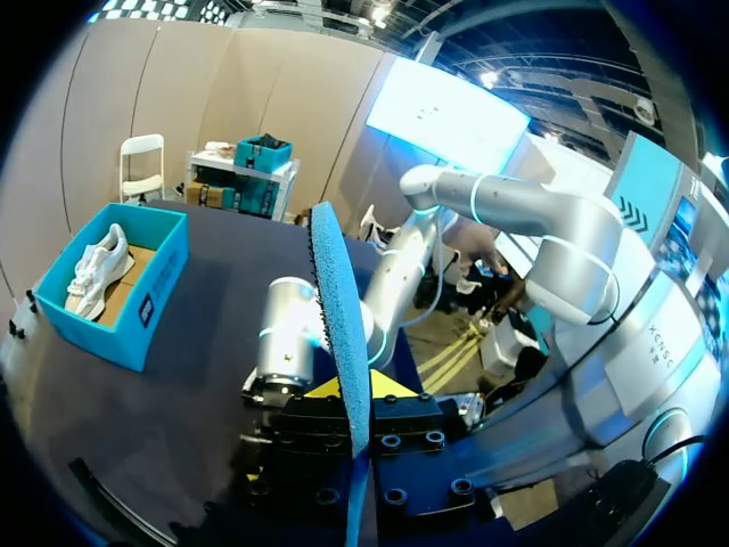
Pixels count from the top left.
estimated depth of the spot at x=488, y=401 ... 1.02 meters.
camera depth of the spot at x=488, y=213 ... 0.37 meters.
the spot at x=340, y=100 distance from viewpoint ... 1.60 meters.
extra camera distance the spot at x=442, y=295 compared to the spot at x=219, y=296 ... 1.72 meters.
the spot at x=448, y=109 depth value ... 1.27 meters.
